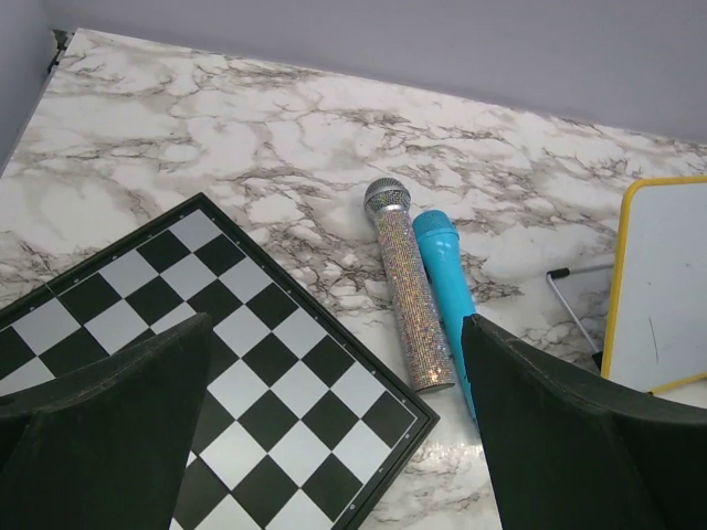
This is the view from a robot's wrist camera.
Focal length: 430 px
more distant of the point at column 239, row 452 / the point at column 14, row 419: the point at column 239, row 452
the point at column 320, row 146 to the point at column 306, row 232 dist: 131 mm
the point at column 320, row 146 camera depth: 533 mm
